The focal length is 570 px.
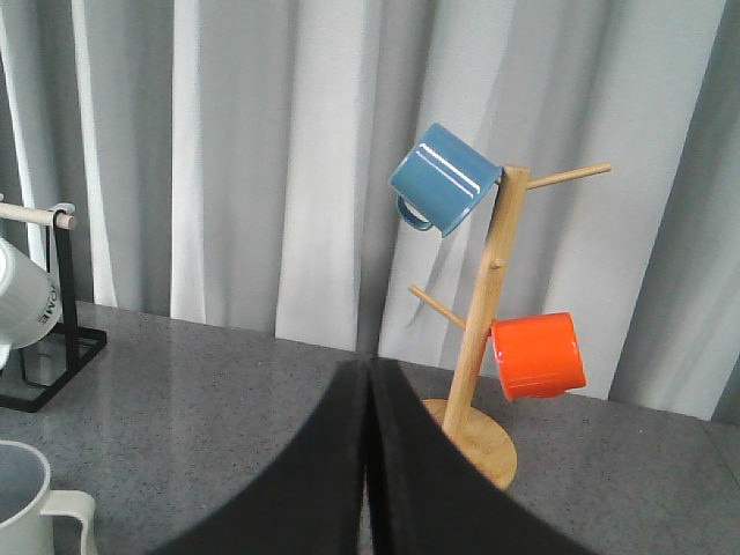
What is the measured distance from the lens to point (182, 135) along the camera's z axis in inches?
24.17

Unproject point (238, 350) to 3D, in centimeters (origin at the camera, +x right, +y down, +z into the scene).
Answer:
(-15.2, 10.4, 68.2)

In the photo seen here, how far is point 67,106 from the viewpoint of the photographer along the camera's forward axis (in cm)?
66.2

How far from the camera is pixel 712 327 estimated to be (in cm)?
62.4

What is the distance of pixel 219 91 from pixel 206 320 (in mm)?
285

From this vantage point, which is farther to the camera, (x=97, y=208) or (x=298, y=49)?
(x=97, y=208)

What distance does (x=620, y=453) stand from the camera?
60.0 cm

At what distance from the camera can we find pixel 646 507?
0.535 meters

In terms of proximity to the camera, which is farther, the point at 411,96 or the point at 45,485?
the point at 411,96

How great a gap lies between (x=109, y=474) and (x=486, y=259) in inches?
14.54

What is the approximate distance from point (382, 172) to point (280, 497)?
59.0 centimetres

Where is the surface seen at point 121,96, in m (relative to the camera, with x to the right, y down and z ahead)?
(-0.270, -0.185, 0.634)

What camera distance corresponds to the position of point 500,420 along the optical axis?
62.5 centimetres

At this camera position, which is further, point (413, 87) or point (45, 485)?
point (413, 87)

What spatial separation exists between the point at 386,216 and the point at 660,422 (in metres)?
0.395

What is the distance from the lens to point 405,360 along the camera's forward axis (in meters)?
0.713

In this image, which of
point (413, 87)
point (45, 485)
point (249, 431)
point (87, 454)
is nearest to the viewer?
point (45, 485)

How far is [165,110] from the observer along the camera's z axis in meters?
0.653

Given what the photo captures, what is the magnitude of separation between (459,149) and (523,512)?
409 mm

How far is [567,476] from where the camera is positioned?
0.559 meters

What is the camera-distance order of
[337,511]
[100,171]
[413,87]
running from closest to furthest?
[337,511], [413,87], [100,171]

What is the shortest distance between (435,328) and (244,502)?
0.632m

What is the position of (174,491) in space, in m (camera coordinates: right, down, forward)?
(-0.161, 0.191, 0.482)
